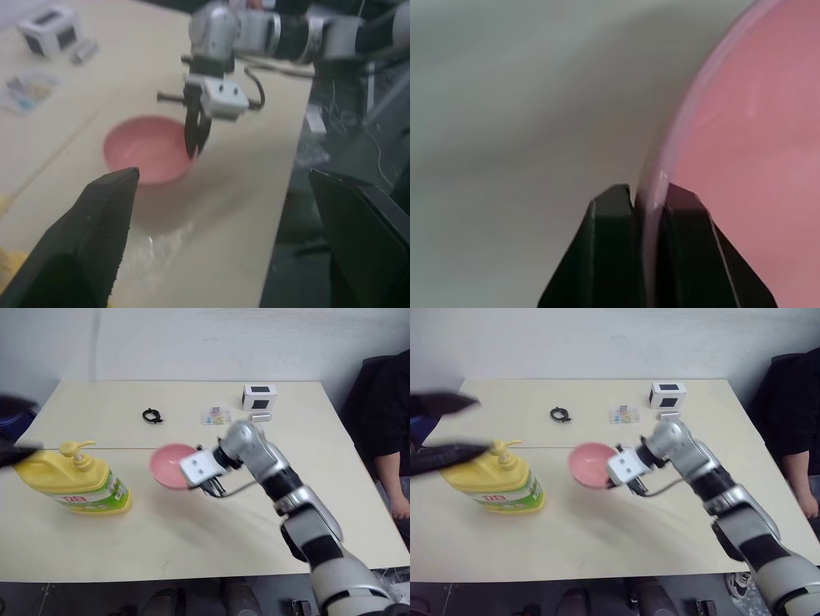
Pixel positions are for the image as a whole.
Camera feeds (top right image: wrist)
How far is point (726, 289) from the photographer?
2.52 inches

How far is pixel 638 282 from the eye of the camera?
6.3 centimetres

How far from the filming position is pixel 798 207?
0.458 feet

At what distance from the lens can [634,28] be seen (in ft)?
0.575

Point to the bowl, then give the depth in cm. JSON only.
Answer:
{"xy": [819, 195], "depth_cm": 14.1}

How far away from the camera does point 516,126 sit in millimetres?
156

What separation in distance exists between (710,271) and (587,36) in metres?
0.124

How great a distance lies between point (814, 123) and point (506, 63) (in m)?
0.105

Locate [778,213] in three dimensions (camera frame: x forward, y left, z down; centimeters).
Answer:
(13.7, -5.1, 1.8)

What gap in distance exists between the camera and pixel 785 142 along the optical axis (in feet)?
0.432

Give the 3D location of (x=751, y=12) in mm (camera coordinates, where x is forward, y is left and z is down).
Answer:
(77, -23, -24)

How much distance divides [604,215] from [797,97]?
8.1 centimetres

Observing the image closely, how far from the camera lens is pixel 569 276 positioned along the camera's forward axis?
0.067 m

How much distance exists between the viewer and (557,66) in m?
0.165
